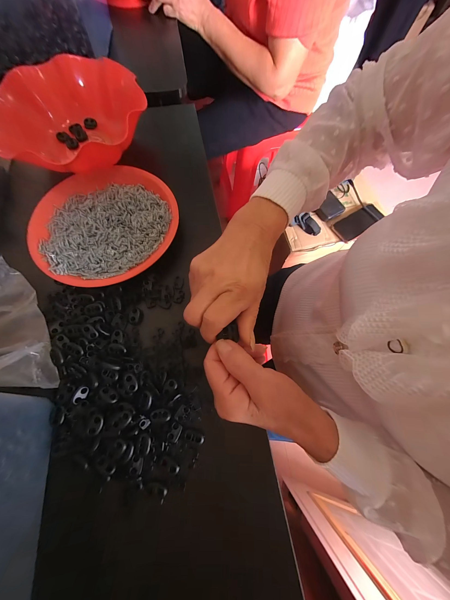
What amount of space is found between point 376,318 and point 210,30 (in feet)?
2.698

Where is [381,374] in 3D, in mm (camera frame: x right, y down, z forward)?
(125, 60, 172)

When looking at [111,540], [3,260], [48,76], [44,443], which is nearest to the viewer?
[44,443]

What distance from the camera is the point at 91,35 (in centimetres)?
44.7

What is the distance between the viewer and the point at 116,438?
214 mm

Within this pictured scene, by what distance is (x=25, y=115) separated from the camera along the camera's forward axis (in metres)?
0.336

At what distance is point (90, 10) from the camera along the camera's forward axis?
18.07 inches

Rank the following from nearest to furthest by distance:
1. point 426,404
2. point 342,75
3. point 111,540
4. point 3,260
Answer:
point 426,404 < point 3,260 < point 111,540 < point 342,75

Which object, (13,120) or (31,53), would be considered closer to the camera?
(13,120)

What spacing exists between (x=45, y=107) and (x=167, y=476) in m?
0.571

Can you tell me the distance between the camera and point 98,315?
0.853 feet

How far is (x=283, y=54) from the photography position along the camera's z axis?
55.0cm

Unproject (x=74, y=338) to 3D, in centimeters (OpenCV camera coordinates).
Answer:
(-17.7, 4.5, 25.1)

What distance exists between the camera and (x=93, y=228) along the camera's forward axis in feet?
0.987

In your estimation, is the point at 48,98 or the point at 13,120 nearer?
the point at 13,120

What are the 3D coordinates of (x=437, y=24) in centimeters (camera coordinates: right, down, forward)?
(18.0, -23.3, 18.1)

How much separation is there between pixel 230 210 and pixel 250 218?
101.8 centimetres

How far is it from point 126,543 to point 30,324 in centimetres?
32.6

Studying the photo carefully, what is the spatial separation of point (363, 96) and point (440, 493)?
0.385 meters

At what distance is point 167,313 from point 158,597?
0.327 meters

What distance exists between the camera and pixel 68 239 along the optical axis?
28.9 centimetres

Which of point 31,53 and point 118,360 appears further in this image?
point 31,53

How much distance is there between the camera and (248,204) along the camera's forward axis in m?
0.237
